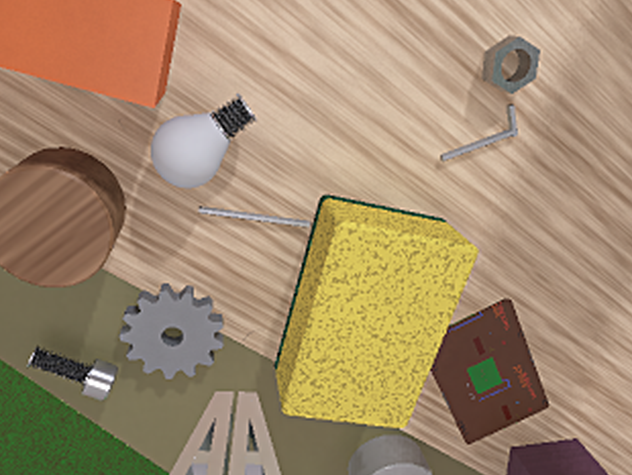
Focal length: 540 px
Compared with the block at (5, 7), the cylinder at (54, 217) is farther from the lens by 3.4 cm.
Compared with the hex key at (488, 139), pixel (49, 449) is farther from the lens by 98.0 cm.
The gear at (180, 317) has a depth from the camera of 25.4 cm.
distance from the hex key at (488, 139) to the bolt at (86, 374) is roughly 21.9 cm
